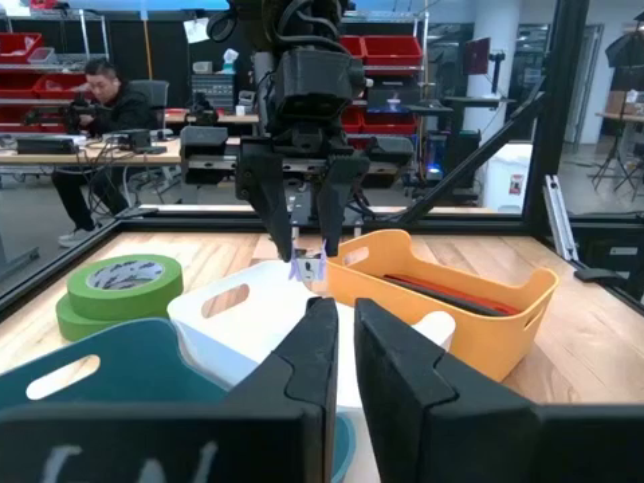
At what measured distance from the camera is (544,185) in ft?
2.402

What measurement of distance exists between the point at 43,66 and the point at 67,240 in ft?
5.498

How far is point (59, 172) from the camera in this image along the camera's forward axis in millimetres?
2822

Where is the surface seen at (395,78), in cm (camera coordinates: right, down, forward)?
(64.6, -145.1, 389.3)

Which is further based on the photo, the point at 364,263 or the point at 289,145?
the point at 364,263

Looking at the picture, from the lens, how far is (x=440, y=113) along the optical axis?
3.519 metres

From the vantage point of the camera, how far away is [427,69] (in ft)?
13.137

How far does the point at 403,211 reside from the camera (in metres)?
0.769

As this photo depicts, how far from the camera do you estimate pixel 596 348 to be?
44.2 centimetres

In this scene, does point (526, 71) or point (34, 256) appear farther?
point (526, 71)

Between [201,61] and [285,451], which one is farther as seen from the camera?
[201,61]

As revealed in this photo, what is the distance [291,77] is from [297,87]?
0.035 ft

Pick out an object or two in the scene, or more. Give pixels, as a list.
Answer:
- person (102, 99)

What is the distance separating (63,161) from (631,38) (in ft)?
14.449

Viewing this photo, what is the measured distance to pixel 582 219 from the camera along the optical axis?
2.546ft

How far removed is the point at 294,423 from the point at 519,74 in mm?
4830

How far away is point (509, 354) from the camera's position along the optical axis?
366 mm

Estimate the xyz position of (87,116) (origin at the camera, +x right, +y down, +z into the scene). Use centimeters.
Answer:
(-137.1, -73.4, 248.7)
